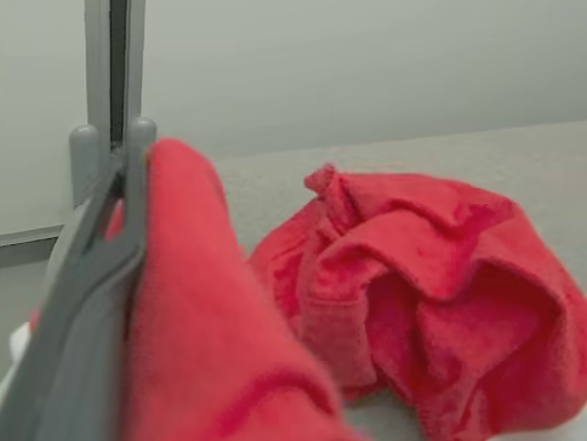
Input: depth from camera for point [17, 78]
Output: 0.654m
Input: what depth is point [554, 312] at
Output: 0.268m
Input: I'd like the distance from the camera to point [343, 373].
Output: 0.301m
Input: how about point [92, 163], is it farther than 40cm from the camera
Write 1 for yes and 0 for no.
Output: 1
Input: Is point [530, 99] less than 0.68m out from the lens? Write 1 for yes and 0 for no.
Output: 0
